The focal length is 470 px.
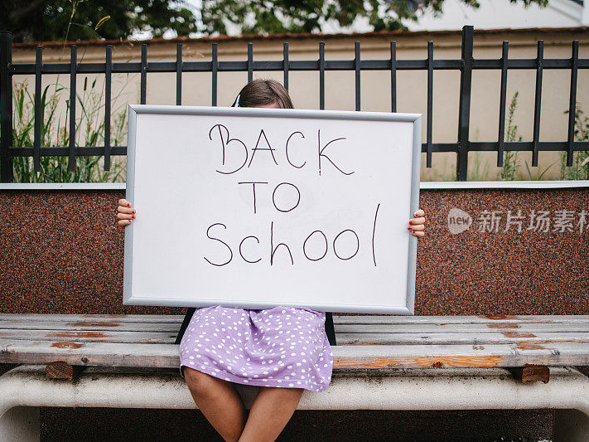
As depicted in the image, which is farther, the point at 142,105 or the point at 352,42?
the point at 352,42

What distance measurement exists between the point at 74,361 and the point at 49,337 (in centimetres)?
25

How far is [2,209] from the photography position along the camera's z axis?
245 centimetres

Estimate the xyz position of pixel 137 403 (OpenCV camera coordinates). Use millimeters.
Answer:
(-579, 671, 1737)

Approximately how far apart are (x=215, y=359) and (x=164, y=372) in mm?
346

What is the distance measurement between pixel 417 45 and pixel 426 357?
502 cm

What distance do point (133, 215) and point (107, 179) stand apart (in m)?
1.32

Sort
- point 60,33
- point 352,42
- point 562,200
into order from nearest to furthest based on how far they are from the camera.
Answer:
point 562,200 < point 352,42 < point 60,33

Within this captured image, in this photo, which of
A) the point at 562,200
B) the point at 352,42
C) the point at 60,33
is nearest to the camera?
the point at 562,200

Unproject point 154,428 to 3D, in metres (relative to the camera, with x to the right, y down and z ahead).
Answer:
(-0.74, 1.09, 2.48)

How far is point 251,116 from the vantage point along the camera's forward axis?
182 centimetres

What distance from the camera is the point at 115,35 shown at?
7.73 meters

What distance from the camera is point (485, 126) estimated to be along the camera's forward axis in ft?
19.8

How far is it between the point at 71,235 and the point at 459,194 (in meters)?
2.00

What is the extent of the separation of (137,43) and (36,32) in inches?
157

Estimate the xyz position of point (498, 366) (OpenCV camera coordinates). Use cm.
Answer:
(76, 54, 174)

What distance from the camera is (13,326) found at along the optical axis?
2009 mm

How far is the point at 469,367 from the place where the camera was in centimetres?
183

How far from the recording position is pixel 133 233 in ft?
6.06

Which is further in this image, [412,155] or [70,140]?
[70,140]

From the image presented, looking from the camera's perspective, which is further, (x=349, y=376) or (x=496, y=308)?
(x=496, y=308)

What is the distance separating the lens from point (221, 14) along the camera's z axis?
948 centimetres

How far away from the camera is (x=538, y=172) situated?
5382 mm
